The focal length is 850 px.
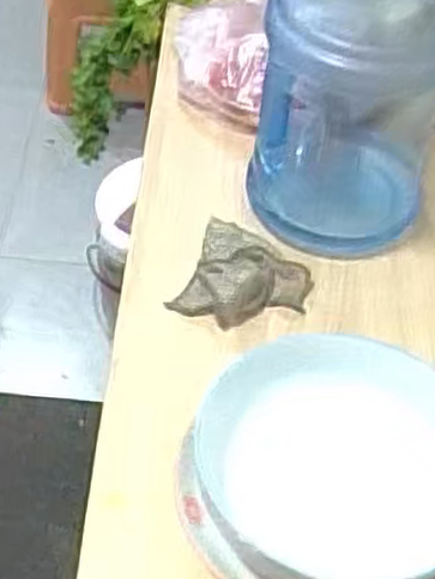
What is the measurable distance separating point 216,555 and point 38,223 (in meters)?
1.33

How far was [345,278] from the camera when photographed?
2.404 feet

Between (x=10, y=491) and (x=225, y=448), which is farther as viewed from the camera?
(x=10, y=491)

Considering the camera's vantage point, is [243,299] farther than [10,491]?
No

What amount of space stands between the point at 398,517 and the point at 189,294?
237 millimetres

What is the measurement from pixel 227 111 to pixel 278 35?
18.2cm

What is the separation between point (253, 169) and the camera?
78.2cm

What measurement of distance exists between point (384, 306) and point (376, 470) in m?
0.17

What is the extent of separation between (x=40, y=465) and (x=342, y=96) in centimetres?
92.3

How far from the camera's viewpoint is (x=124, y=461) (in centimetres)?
58.4

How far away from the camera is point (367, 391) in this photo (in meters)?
0.58

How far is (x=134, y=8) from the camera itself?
98.0cm

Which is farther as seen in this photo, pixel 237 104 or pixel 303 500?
pixel 237 104

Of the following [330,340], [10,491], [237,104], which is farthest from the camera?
[10,491]

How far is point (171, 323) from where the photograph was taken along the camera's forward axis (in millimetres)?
681

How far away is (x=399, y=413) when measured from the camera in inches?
22.96

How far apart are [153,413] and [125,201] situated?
853 mm

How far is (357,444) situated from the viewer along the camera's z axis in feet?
1.94

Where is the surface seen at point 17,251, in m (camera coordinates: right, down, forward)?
(-0.400, -0.074, 1.702)

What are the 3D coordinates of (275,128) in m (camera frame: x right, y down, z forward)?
(0.046, -0.131, 0.740)

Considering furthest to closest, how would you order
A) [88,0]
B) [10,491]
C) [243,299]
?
[88,0] → [10,491] → [243,299]

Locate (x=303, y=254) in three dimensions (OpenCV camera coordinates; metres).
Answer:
(0.072, -0.028, 0.737)

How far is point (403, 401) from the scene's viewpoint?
58.1 centimetres
